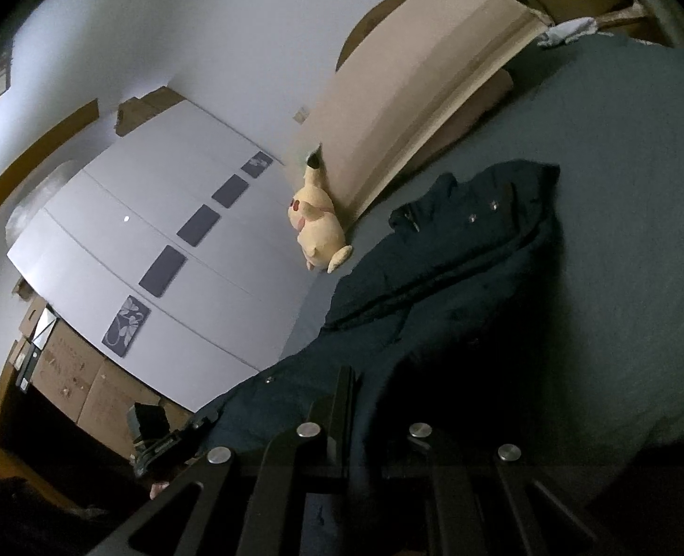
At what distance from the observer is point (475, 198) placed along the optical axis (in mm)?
368

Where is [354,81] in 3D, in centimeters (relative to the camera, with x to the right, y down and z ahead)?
(3.2, -68.2, 83.3)

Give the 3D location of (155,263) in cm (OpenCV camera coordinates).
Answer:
(-110.6, -10.6, 146.3)

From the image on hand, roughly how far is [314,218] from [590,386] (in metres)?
0.887

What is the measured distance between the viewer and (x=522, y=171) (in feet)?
1.043

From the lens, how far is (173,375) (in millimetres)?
1302

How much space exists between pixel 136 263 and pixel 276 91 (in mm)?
1610

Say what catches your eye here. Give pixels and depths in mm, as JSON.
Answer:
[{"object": "wardrobe", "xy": [133, 267], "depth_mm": 1365}]

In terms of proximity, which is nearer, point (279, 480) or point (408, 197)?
point (279, 480)

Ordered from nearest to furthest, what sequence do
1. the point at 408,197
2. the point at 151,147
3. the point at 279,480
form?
the point at 279,480 → the point at 408,197 → the point at 151,147

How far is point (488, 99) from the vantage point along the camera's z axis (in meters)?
0.644

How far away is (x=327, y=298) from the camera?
0.823 metres

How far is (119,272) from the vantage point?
130.0cm

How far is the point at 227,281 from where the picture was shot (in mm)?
1717

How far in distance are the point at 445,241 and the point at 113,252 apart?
1761mm

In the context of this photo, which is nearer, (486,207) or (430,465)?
(430,465)

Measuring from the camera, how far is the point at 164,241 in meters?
1.545

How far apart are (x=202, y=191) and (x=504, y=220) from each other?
6.601 ft
